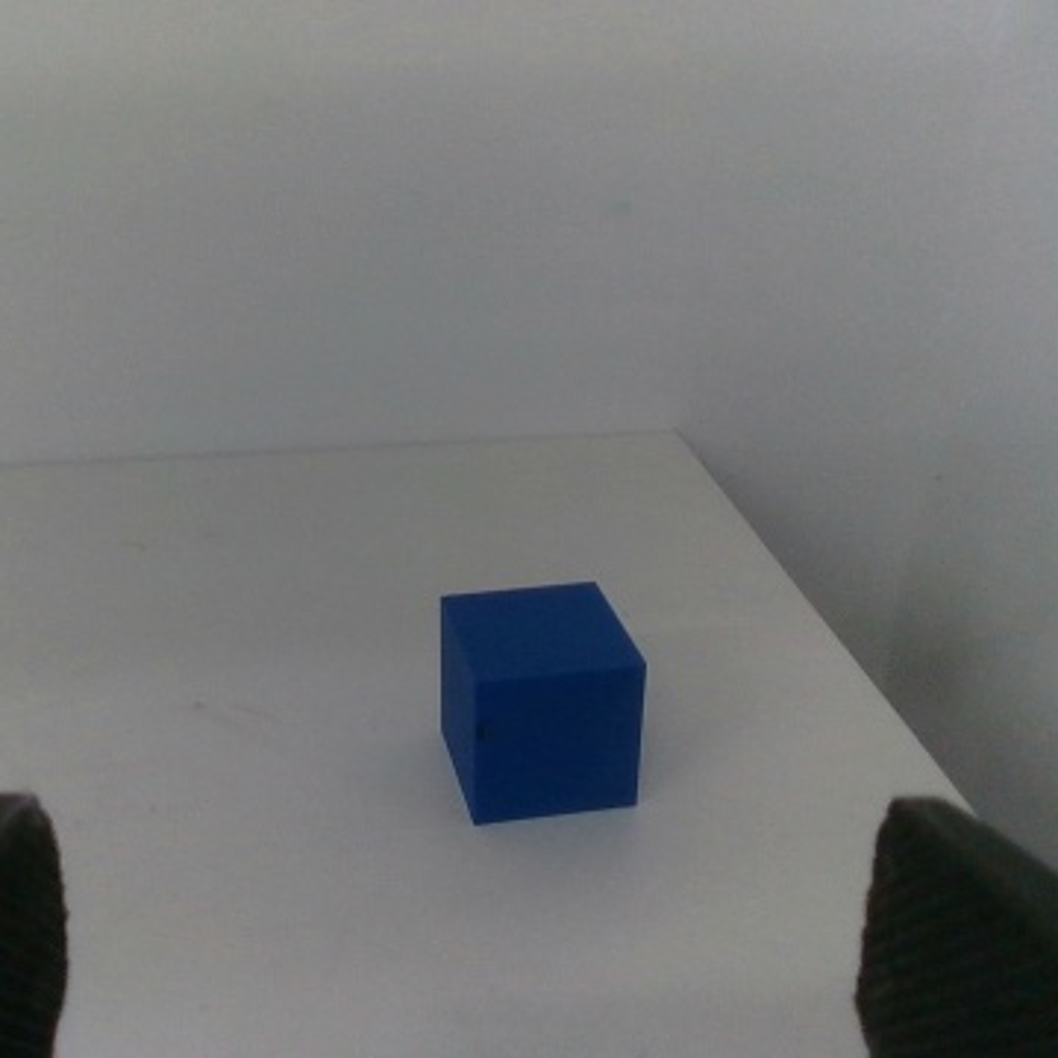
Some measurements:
[INFO] required jaw opening for the blue cube at (539, 659): 6.2 cm
